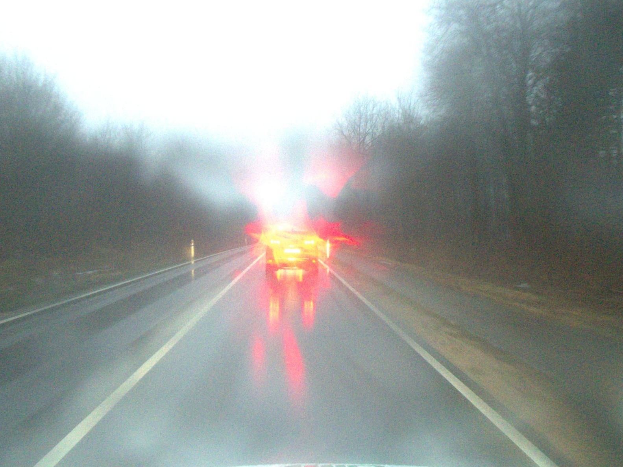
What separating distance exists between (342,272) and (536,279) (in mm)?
8334

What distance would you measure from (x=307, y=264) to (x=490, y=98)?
28.6 ft

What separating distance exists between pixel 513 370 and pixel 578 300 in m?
9.70

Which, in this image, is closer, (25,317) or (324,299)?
(25,317)

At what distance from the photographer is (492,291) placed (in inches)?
743

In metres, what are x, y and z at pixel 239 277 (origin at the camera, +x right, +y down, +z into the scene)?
(-2.27, 1.32, 19.86)

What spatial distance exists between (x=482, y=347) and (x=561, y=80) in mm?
15366

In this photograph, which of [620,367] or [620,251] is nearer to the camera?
[620,367]

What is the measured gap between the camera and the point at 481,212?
32634 millimetres

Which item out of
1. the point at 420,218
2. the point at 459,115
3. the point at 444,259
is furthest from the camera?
the point at 420,218

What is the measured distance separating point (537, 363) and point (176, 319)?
5.28 metres

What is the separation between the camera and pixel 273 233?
19.8 meters

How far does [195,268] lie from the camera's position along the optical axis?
1500 inches

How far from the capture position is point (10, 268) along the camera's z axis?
23599mm

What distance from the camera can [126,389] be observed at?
19.9ft

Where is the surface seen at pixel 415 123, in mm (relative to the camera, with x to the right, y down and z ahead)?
(5473, -5537, 33646)

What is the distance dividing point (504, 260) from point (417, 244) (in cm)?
1918

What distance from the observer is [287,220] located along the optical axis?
1995 cm

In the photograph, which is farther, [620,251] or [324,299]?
[324,299]

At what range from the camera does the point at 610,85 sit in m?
21.2

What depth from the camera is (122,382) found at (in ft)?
20.9

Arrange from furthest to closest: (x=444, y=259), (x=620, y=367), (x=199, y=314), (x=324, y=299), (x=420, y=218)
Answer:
1. (x=420, y=218)
2. (x=444, y=259)
3. (x=324, y=299)
4. (x=199, y=314)
5. (x=620, y=367)

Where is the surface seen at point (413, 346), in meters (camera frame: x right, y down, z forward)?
(1.40, 1.49, 8.82)
